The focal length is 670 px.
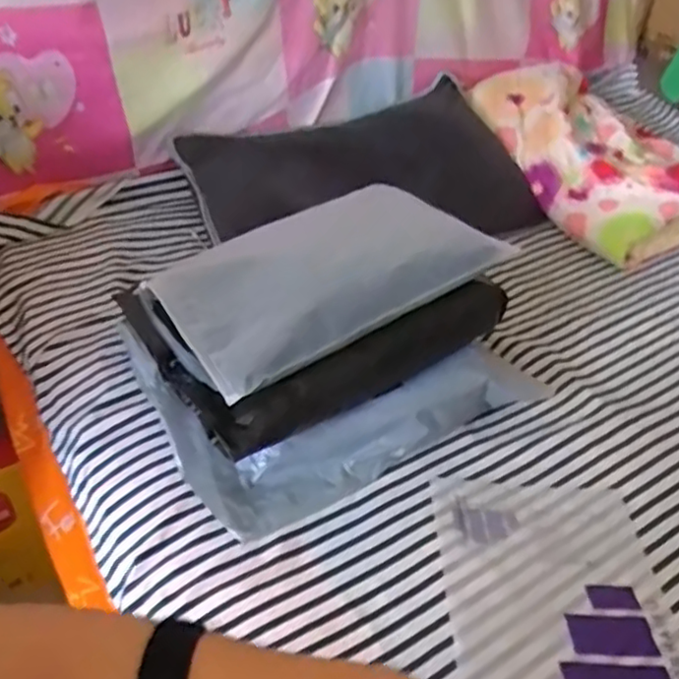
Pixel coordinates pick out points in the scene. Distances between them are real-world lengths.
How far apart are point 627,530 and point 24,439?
0.77m

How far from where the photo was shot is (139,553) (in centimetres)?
67.8

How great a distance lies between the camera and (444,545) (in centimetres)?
71.0

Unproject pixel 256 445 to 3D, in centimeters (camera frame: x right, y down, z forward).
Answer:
(-8.6, 10.9, 68.4)

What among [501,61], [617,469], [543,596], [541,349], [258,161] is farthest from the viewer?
[501,61]

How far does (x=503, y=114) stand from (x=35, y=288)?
932mm

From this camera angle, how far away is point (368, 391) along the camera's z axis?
2.539 ft

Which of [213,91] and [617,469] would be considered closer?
[617,469]

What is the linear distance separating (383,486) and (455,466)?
9.8 centimetres

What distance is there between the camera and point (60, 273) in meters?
1.00

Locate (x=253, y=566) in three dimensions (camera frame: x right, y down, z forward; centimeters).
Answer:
(-8.7, 22.8, 66.9)

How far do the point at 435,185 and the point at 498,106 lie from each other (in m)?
0.27

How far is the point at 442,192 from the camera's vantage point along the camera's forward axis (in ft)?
4.00

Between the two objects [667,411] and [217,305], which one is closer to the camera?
[217,305]

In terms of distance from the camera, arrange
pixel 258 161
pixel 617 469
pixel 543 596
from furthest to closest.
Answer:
pixel 258 161, pixel 617 469, pixel 543 596

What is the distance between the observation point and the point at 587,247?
1168mm

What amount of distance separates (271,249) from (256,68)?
522 mm

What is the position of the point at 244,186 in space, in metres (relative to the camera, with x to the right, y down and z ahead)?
(-0.162, -0.262, 1.137)

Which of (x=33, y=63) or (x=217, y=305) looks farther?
(x=33, y=63)

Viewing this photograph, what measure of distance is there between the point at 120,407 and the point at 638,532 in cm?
61.7

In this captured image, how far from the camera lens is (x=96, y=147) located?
108.8 cm

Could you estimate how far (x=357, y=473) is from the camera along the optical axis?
76.8 cm

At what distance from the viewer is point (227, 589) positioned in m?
0.65
